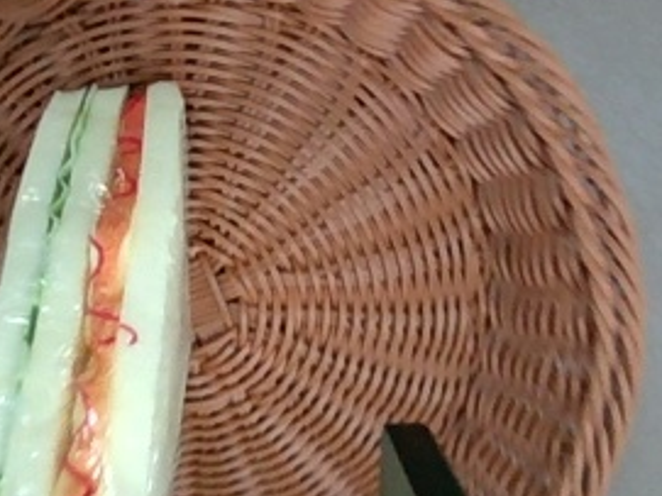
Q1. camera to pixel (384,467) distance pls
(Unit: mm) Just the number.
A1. 150

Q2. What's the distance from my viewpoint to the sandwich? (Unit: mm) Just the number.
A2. 266

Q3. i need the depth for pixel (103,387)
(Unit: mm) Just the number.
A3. 263

